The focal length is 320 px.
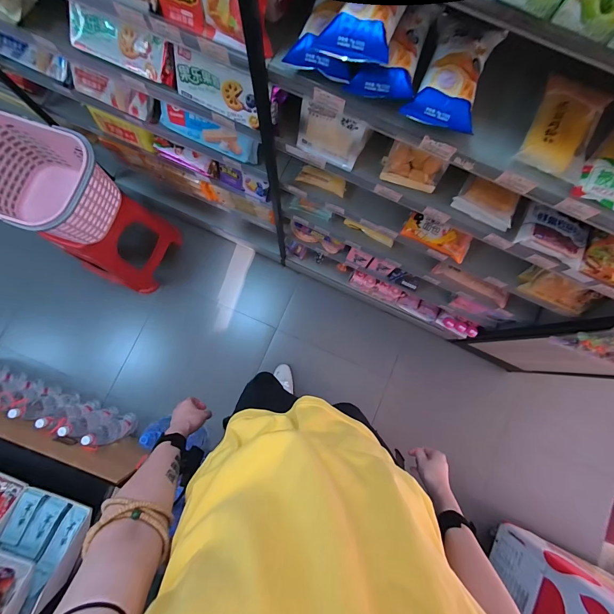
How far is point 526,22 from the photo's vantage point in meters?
0.358

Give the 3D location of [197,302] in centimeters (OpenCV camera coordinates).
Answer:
(-56.0, -2.3, 161.2)

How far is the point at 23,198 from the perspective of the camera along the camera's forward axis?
110.1 centimetres

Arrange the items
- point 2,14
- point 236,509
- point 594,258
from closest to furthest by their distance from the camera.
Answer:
point 236,509
point 594,258
point 2,14

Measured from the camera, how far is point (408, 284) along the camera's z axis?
1.210 meters

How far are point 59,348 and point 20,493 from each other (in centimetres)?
76.1

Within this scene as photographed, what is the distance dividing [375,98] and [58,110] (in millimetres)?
1189

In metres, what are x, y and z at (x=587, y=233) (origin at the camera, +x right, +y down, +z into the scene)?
(0.576, -0.152, 0.648)

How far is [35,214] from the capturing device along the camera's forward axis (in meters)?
1.119

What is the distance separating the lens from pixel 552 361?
1.217 metres

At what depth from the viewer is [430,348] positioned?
182.8 centimetres

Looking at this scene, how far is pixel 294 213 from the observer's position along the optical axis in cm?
104.9

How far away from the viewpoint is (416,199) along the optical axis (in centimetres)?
68.5

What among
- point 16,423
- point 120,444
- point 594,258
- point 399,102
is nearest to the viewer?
point 399,102

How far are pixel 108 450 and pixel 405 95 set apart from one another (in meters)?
1.567

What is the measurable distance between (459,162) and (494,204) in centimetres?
17.6

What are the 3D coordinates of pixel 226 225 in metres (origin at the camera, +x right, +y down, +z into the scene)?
(-0.401, -0.403, 1.564)

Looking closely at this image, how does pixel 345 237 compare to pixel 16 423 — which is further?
pixel 16 423

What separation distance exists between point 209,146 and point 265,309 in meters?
0.896

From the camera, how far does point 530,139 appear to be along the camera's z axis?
49.0cm

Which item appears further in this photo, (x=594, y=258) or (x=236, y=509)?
(x=594, y=258)

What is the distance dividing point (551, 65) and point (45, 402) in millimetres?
1872

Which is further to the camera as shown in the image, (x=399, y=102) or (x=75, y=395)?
(x=75, y=395)
